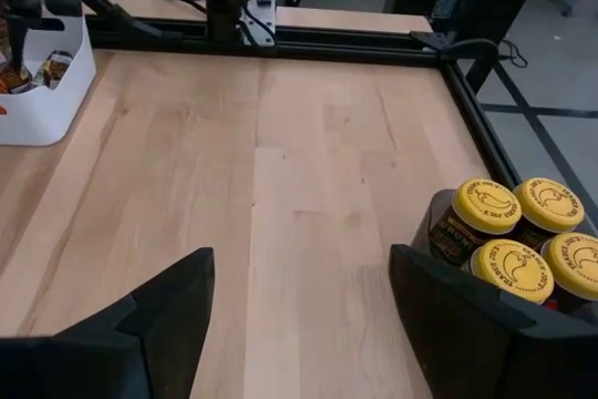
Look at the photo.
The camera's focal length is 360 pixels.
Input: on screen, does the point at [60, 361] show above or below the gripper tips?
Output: The point at [60, 361] appears below the gripper tips in the image.
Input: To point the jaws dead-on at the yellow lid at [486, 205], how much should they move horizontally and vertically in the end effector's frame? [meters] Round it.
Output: Go 0.16 meters to the right and 0.05 meters down.
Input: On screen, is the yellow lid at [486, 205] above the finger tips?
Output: Yes.
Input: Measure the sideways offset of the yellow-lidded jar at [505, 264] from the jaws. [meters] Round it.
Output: Around 0.15 meters to the right.
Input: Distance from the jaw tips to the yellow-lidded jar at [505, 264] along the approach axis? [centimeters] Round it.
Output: 12 centimeters in the pointing direction.
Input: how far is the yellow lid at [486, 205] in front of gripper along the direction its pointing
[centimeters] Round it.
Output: Something like 16 centimeters.
